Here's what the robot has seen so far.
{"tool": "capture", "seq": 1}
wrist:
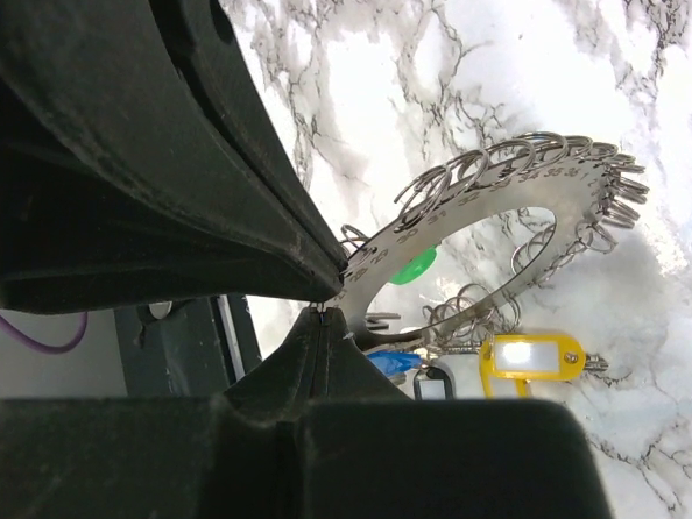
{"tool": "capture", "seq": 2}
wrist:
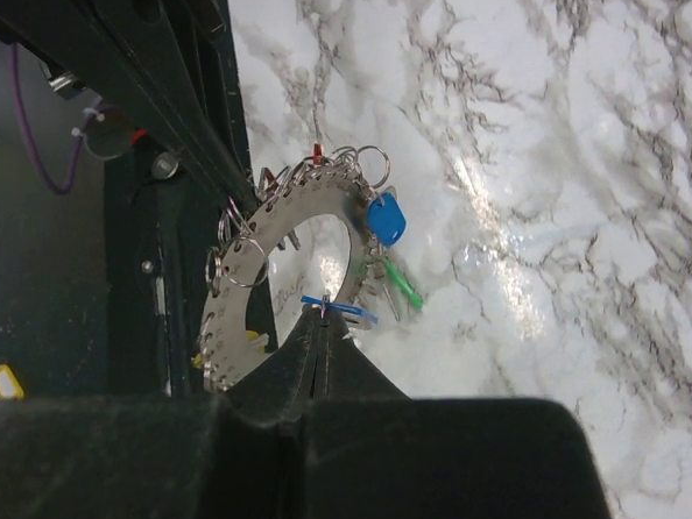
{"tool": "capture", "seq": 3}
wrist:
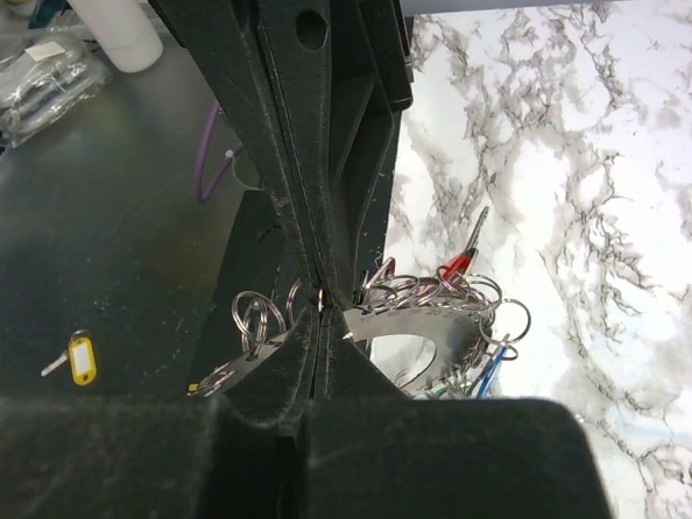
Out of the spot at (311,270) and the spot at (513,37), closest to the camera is the spot at (311,270).
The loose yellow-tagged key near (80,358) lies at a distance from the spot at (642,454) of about 48.7 cm.
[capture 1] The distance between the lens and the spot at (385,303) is 28.3 cm.
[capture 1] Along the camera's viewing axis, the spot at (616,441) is 21.2 cm out.
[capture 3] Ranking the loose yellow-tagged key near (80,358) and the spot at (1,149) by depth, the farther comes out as the spot at (1,149).
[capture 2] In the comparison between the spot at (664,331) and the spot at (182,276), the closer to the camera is the spot at (664,331).
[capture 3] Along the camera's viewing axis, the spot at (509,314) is 39.3 cm out.
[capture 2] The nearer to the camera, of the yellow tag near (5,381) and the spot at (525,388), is the spot at (525,388).
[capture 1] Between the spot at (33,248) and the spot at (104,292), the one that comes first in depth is the spot at (33,248).
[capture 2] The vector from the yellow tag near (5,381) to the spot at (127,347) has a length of 13.9 cm.
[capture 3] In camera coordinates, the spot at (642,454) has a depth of 32.7 cm.
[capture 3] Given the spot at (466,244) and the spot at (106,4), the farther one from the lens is the spot at (106,4).
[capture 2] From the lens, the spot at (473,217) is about 34.5 cm away.
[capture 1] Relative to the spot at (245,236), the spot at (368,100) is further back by 22.0 cm.
